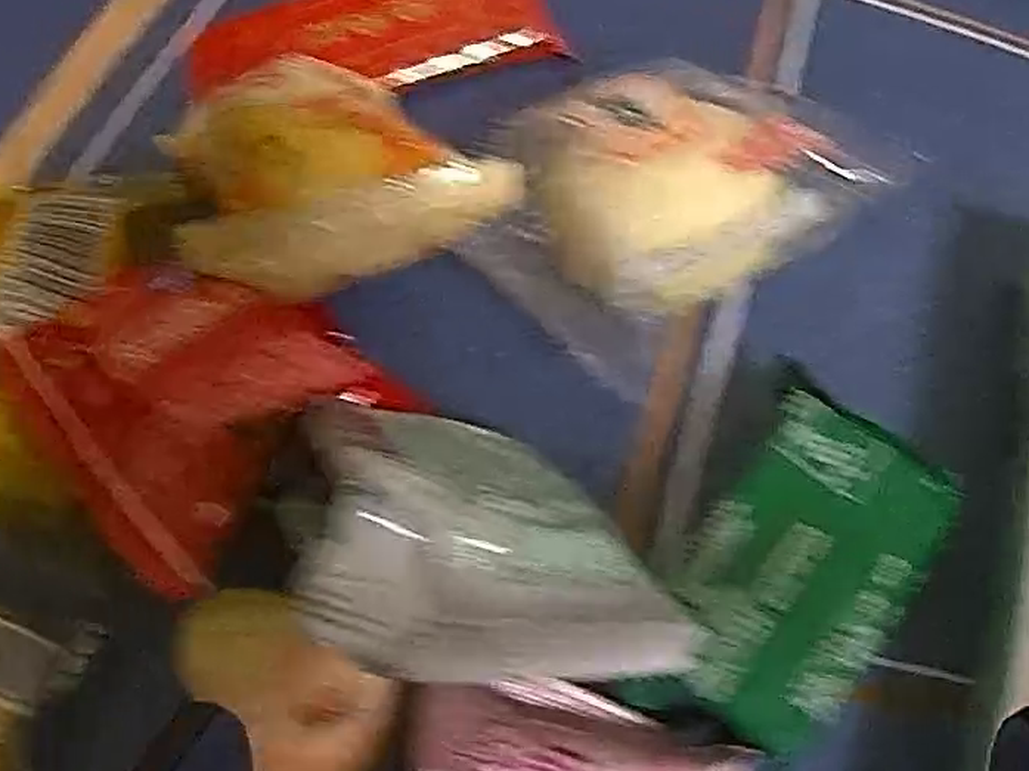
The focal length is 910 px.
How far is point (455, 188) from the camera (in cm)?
17.6
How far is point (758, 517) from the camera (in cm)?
17.5
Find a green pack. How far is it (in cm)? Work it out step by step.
Position in the image: (811, 559)
Opposite edges: (697, 529), (885, 641)
Size in the image = sqrt((885 - 697)**2 + (641 - 529)**2) = 219 px
Real size ~ 4.3 cm
Depth = focal length * real size / size in the image = 910 * 4.3 / 219 = 17.9 cm
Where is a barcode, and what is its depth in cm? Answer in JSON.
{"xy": [56, 251], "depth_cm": 17.2}
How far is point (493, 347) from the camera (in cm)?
21.6
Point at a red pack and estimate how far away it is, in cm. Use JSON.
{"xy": [467, 11], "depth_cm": 25.1}
